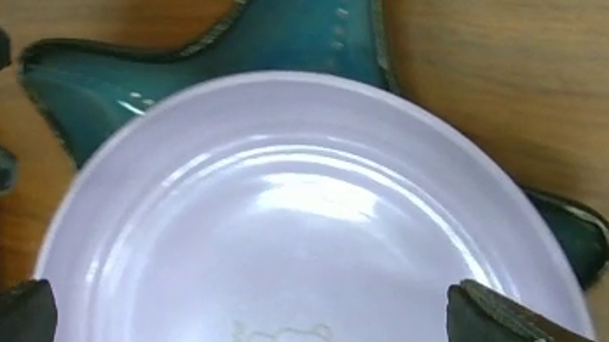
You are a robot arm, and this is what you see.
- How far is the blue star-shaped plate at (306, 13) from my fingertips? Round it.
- roughly 11 cm
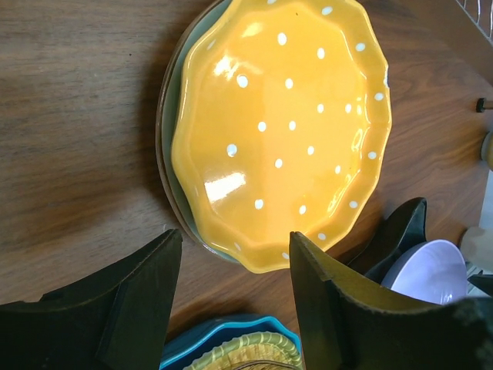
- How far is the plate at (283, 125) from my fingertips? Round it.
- roughly 9 cm
